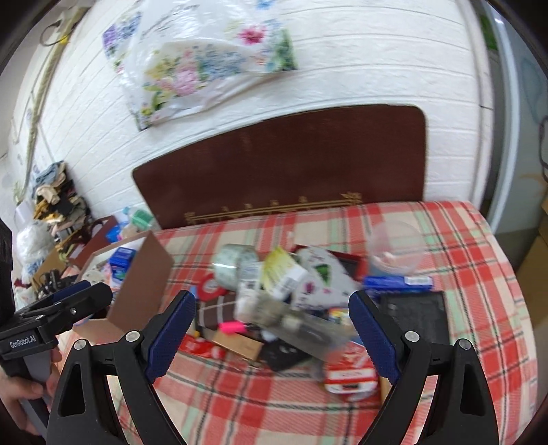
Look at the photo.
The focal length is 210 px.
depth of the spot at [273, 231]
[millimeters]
About 491 mm.
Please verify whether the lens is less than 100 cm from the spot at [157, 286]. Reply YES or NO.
YES
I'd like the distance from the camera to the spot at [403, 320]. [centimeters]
About 21.9 cm from the camera.
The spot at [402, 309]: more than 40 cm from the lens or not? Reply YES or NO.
NO
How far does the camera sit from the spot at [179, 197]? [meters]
It's 0.600 m away.
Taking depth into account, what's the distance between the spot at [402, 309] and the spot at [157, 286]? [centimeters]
It comes to 48.3 cm.
